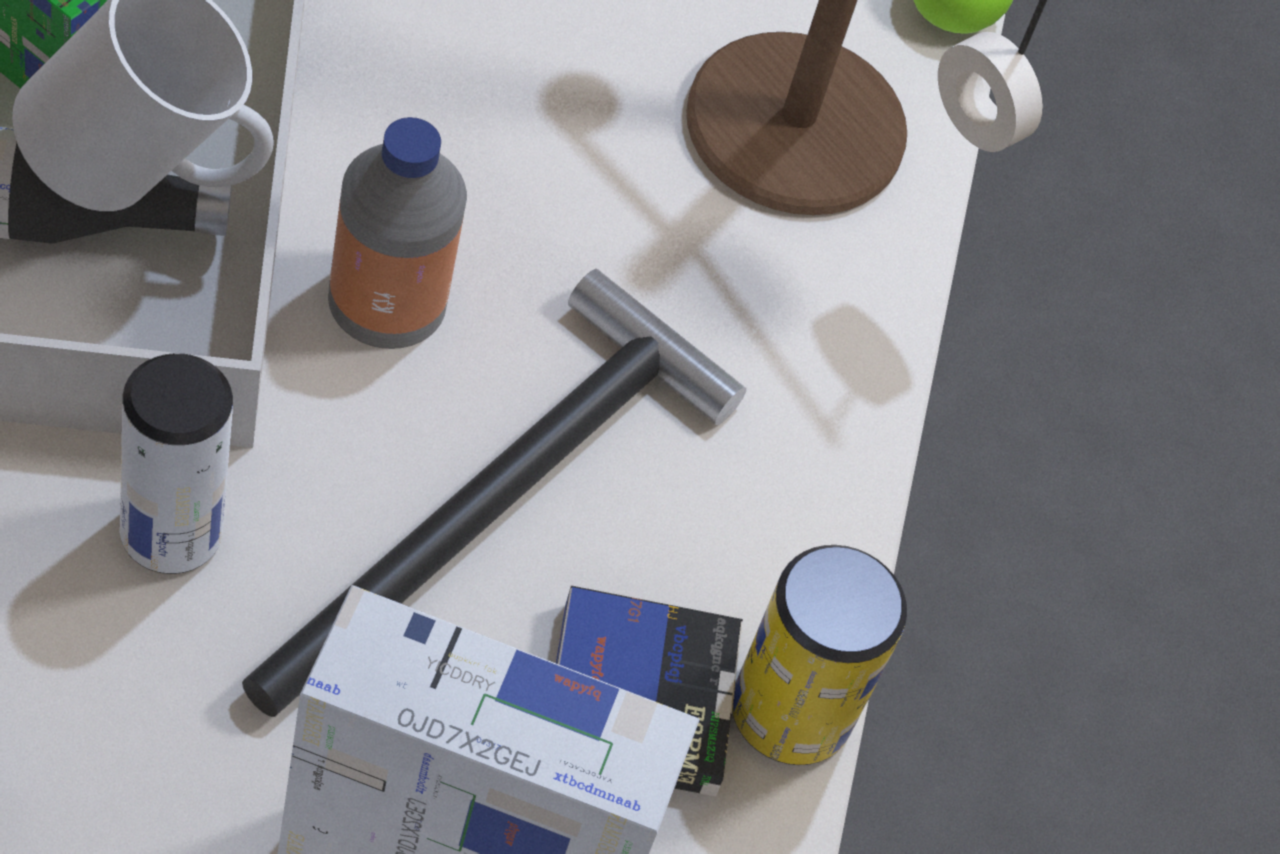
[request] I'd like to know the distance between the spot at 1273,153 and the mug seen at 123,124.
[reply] 1.52 m
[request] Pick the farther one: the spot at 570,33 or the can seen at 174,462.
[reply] The spot at 570,33
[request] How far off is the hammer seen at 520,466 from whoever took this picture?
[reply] 1.49 m
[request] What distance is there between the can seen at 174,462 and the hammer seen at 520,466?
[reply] 0.21 m
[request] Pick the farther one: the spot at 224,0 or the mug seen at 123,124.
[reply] The spot at 224,0
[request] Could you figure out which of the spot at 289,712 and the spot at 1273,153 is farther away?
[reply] The spot at 1273,153
